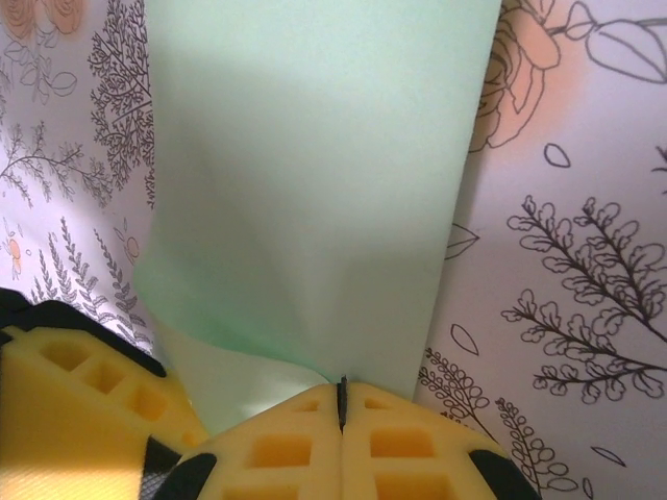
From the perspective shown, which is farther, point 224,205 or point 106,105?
point 106,105

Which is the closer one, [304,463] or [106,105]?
[304,463]

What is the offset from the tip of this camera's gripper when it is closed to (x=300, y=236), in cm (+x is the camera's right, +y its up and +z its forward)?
(-0.9, 3.8, 0.0)

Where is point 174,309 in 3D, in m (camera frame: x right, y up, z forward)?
(-0.051, -0.019, 0.128)

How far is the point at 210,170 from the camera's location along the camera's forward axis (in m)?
0.107

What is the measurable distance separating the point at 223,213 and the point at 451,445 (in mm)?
76

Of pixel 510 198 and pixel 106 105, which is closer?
pixel 510 198

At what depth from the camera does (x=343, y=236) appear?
0.283 feet

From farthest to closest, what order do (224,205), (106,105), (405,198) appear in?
(106,105) > (224,205) > (405,198)

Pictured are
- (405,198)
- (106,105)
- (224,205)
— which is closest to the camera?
(405,198)

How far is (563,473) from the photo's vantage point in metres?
0.073

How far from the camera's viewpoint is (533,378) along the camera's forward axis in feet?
0.239

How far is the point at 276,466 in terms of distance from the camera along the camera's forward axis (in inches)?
2.82

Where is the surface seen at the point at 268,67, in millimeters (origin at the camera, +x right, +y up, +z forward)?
(-15, 40, 89)

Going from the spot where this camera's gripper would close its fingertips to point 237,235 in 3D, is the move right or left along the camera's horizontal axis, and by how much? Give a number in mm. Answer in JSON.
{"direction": "left", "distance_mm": 27}

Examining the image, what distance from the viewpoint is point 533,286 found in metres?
0.070

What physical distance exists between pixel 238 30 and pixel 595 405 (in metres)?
0.103

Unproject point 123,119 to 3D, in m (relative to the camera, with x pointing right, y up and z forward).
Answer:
(-0.070, 0.043, 0.132)

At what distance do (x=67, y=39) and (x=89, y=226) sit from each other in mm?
68

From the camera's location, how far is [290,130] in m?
0.089

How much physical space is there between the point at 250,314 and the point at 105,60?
0.098 m

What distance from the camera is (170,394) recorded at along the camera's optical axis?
11.3cm

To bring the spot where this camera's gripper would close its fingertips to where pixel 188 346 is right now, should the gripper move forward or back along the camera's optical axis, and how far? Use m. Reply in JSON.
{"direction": "forward", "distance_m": 0.027}

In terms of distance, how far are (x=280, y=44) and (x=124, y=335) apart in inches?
5.22

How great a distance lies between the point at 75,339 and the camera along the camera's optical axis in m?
0.108

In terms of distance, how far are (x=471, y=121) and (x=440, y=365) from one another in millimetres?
48

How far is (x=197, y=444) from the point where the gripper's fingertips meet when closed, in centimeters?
4.2
